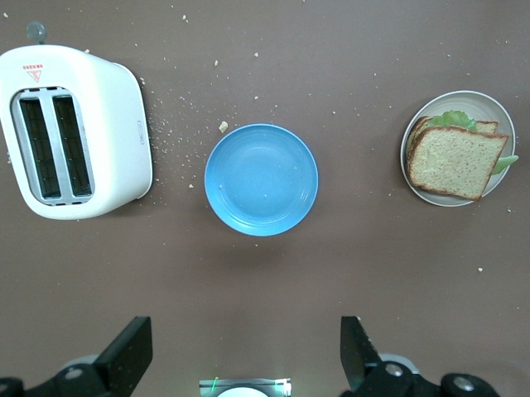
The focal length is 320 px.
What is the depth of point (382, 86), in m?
0.548
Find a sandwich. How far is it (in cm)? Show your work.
Location: (453, 150)
Endpoints: (405, 143), (509, 164)
Span in the image = sqrt((509 - 405)^2 + (164 - 143)^2) = 106 px
Actual span ≈ 17.5 cm
Depth = focal length * actual span / span in the image = 320 * 17.5 / 106 = 52.8 cm
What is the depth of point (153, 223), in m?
0.600
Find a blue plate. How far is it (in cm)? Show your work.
Location: (262, 174)
Endpoints: (204, 180), (317, 180)
Span in the image = 317 - 204 = 113 px
Actual span ≈ 19.7 cm
Depth = focal length * actual span / span in the image = 320 * 19.7 / 113 = 55.8 cm
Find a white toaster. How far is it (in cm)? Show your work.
Location: (72, 113)
Endpoints: (62, 47), (87, 218)
Span in the image = sqrt((87 - 62)^2 + (218 - 47)^2) = 173 px
Actual span ≈ 21.5 cm
Depth = focal length * actual span / span in the image = 320 * 21.5 / 173 = 39.8 cm
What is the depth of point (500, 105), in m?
0.541
